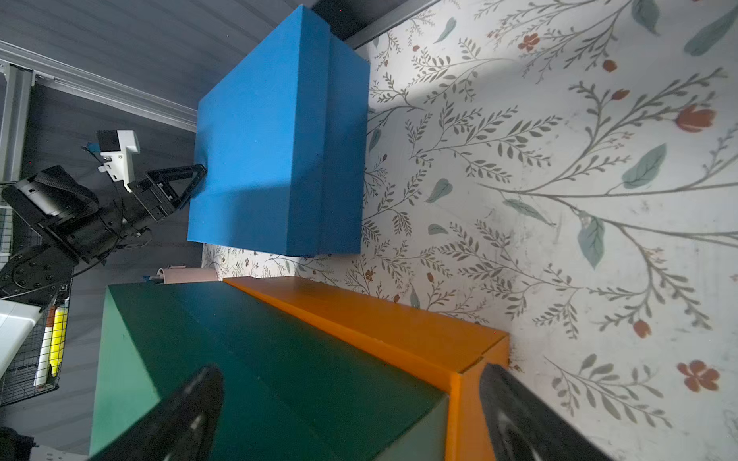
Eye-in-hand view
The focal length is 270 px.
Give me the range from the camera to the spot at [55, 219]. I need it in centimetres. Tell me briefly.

In camera coordinates, the spot at [55, 219] has a depth of 34.4 centimetres.

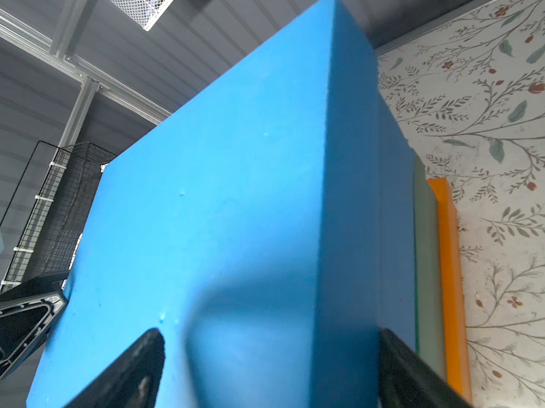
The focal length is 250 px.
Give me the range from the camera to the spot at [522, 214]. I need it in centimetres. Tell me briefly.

In camera coordinates, the spot at [522, 214] has a depth of 31.4 centimetres.

